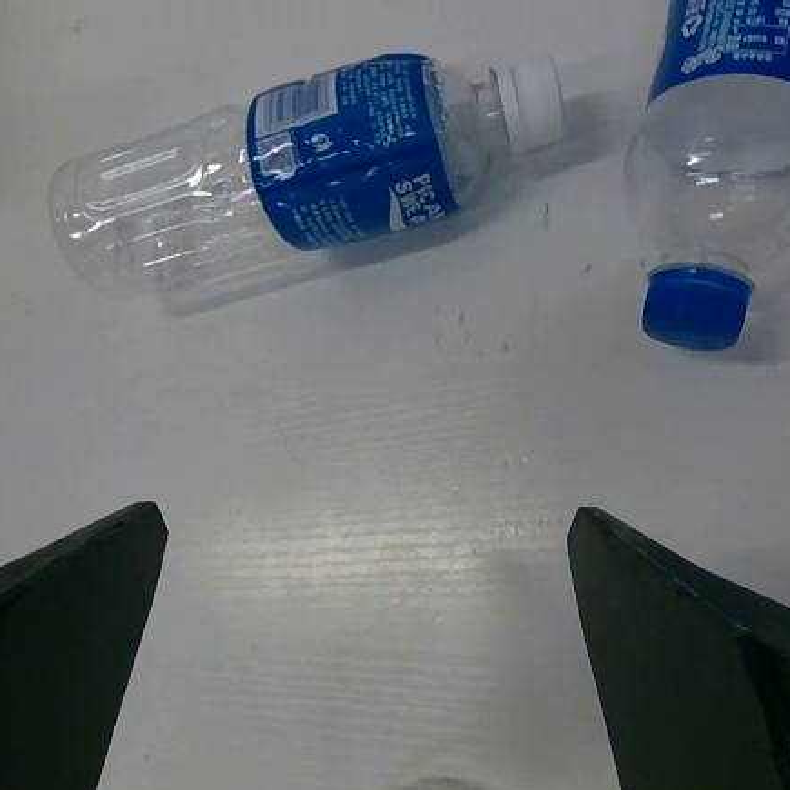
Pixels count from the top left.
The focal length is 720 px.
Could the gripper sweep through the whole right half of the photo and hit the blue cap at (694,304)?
yes
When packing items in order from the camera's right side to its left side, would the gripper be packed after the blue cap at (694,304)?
yes
